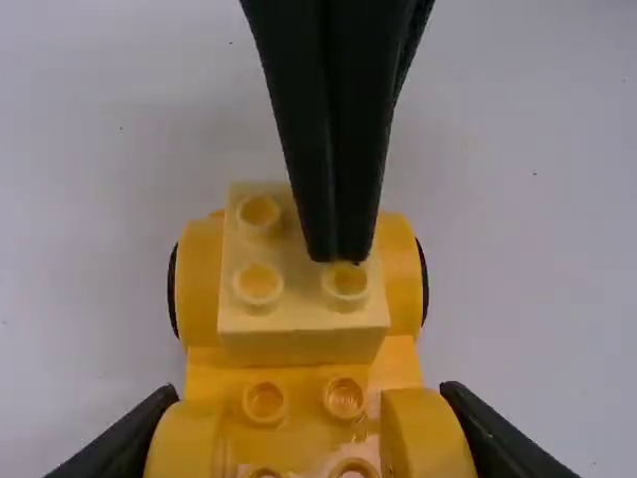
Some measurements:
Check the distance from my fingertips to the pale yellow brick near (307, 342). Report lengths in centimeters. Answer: Around 2.3 centimeters
